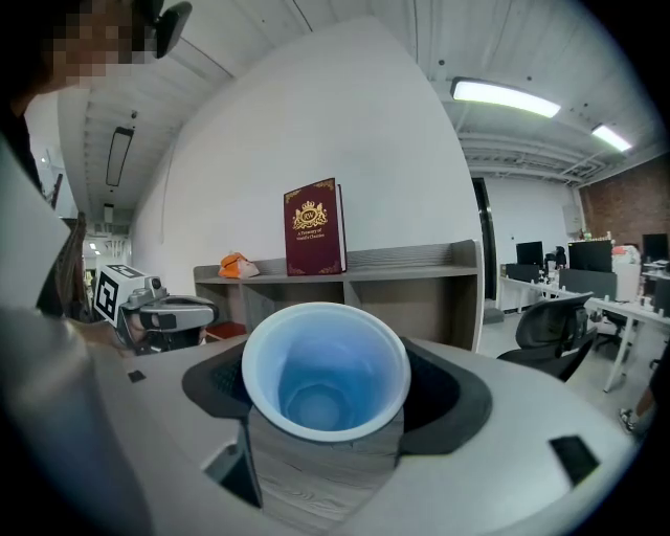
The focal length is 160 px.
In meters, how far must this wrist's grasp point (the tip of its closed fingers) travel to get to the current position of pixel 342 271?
0.247

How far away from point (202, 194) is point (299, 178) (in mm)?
668

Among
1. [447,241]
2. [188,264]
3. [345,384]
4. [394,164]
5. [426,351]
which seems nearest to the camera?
[426,351]

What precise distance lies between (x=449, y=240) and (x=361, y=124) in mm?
447

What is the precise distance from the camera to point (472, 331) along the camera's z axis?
9.34 inches

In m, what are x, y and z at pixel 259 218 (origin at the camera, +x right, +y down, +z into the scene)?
(-0.280, -0.171, 0.546)

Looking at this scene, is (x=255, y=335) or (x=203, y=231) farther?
(x=203, y=231)

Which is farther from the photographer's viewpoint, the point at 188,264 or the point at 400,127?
the point at 188,264

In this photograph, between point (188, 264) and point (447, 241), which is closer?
point (447, 241)

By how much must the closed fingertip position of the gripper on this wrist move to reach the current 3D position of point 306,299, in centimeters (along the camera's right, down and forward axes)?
(-8.3, 6.4, 39.1)

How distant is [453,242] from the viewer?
34.8cm

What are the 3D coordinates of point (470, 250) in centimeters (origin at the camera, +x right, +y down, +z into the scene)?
(26.2, -2.5, 24.6)

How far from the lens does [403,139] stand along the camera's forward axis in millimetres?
371

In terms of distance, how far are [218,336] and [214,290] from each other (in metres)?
0.210

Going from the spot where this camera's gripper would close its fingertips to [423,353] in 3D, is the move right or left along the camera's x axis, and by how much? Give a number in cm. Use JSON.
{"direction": "right", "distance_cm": 4.9}

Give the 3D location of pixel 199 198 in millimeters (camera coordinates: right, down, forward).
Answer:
(-774, -377, 705)

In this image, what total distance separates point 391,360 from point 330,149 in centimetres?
56.5

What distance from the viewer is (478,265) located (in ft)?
0.740

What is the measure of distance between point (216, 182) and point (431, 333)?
1.100 metres

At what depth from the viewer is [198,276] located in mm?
520

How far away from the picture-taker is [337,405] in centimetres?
9.7

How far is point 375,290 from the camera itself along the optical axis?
422mm

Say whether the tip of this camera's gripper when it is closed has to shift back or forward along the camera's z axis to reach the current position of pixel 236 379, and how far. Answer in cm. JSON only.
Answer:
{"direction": "back", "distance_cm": 5.0}

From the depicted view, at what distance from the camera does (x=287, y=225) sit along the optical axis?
40.1 cm

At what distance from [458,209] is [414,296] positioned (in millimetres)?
260

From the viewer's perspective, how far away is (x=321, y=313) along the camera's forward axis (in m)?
0.089

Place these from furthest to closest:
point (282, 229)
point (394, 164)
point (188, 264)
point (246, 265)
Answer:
point (188, 264), point (282, 229), point (246, 265), point (394, 164)
